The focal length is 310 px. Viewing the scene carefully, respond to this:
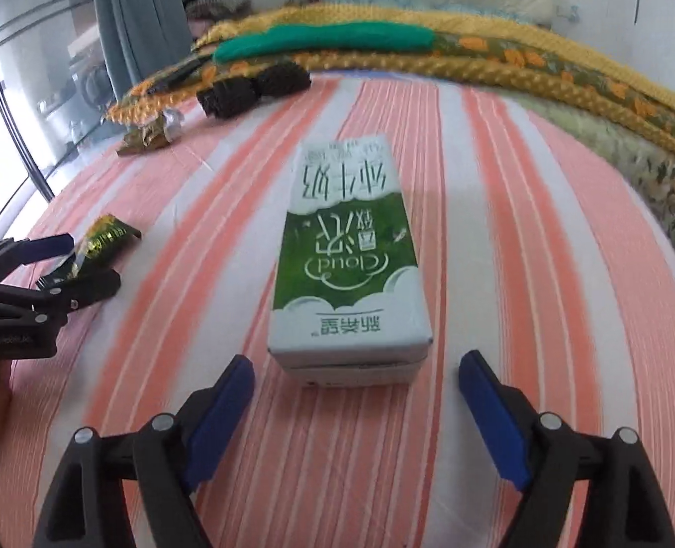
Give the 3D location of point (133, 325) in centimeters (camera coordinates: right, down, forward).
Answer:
(-11.1, 2.7, 13.7)

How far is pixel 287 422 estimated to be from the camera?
0.106m

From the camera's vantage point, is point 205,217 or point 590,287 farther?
point 205,217

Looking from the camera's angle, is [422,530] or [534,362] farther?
[534,362]

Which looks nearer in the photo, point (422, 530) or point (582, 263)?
point (422, 530)

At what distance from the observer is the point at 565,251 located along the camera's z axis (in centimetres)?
14.4

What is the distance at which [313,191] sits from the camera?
127 mm

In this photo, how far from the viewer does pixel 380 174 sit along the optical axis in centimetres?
12.7

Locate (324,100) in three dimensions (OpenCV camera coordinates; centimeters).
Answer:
(-1.6, -18.5, 28.9)

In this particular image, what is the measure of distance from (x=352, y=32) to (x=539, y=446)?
0.486 meters

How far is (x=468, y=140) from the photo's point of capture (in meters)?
0.221

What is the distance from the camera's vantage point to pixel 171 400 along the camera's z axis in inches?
4.42

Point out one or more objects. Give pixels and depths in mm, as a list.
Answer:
- packet (106, 235): 160 mm

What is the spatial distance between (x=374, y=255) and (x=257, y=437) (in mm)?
81

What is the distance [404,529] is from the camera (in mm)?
77

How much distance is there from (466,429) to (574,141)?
318 millimetres

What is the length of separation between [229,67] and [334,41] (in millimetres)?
167

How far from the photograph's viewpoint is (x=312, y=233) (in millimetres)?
111
